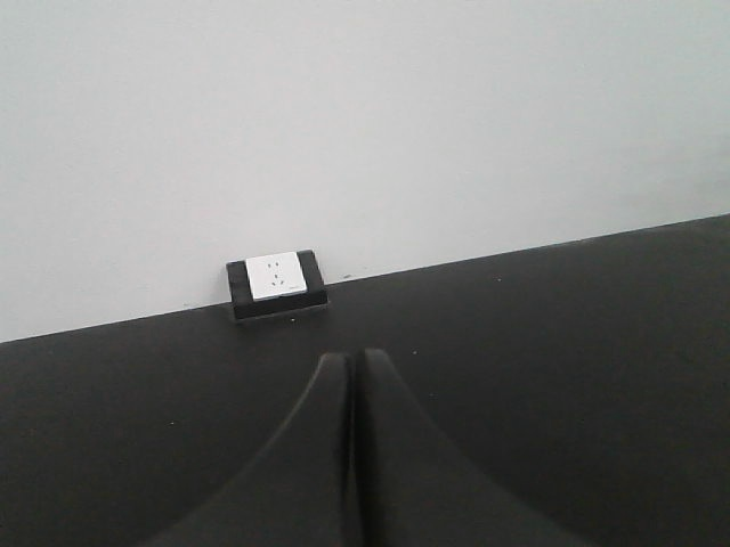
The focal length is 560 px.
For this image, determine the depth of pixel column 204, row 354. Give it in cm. 75.1 centimetres, roughly.
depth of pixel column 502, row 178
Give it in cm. It's 102.0 centimetres away.
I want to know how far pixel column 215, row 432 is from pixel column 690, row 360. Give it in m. roughly 0.526 metres
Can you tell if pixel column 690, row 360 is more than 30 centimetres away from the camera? yes
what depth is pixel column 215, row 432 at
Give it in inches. That's 22.7 inches.
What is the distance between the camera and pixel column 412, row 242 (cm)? The depth is 100.5 centimetres.
